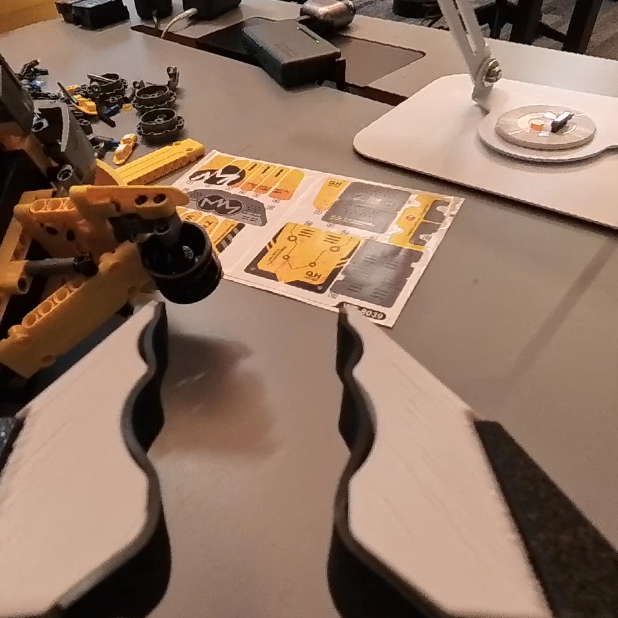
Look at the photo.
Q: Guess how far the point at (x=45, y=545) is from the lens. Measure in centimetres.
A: 6.4 cm
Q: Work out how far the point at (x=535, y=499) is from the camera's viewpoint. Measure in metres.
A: 0.079 m
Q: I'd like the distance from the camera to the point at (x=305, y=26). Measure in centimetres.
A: 55.4 cm
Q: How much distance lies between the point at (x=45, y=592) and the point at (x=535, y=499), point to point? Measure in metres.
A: 0.071 m
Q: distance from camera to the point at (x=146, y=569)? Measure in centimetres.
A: 6.5 cm
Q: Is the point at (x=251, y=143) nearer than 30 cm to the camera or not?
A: no
